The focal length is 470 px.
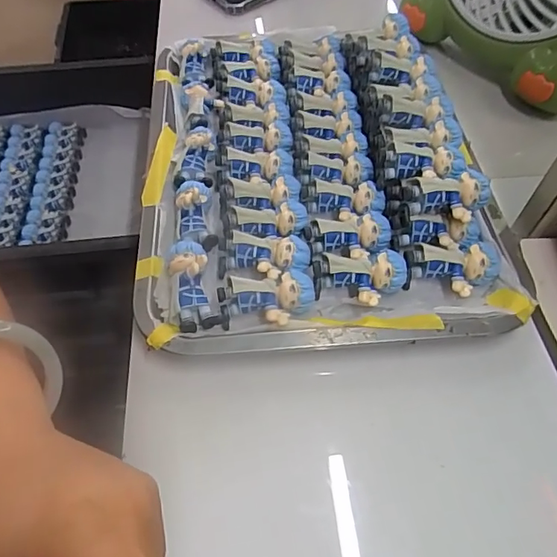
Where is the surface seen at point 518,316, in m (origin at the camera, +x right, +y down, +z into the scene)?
(0.149, 0.024, 0.298)

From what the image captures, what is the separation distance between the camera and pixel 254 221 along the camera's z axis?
0.331m

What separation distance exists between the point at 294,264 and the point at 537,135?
0.926 feet

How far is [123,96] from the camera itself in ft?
2.671

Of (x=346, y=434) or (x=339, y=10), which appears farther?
(x=339, y=10)

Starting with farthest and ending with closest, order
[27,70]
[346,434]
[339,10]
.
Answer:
[27,70] → [339,10] → [346,434]

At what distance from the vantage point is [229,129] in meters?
0.382

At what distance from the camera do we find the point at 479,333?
29.7cm

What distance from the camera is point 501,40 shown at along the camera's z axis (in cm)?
43.1

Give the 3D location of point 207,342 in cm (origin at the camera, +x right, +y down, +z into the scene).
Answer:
(-4.3, 3.9, 28.5)

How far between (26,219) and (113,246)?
24.7 centimetres

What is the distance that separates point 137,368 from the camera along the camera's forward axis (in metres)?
0.297

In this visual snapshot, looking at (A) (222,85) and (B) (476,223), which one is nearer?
(B) (476,223)

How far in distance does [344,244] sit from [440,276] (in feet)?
0.225

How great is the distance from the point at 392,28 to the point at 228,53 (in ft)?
0.491

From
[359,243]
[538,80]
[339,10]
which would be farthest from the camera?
[339,10]

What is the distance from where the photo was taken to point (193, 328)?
11.79 inches

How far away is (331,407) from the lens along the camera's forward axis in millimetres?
296

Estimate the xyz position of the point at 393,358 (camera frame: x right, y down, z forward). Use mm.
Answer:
(74, 51, 306)

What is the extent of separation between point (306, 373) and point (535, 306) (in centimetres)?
15.0

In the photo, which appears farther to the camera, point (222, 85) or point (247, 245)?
point (222, 85)

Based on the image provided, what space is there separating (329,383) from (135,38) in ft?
4.333

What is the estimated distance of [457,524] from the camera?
0.267 metres
